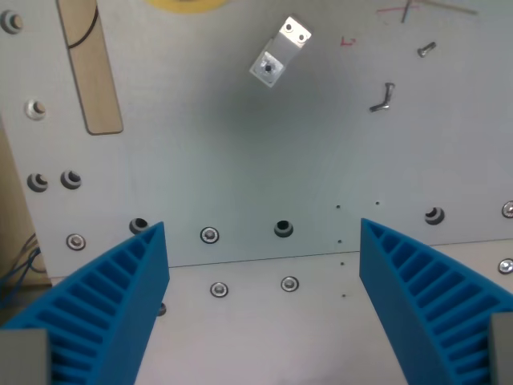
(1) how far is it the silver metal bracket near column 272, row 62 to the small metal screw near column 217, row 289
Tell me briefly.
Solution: Close to 22.3 cm.
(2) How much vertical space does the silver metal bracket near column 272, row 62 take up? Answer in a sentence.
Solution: I'd say 2.9 cm.
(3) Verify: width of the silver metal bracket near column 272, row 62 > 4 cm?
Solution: no
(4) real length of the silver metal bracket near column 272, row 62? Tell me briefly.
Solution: Around 5.2 cm, longest side.
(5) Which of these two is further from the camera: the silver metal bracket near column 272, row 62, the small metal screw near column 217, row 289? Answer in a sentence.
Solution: That's the small metal screw.
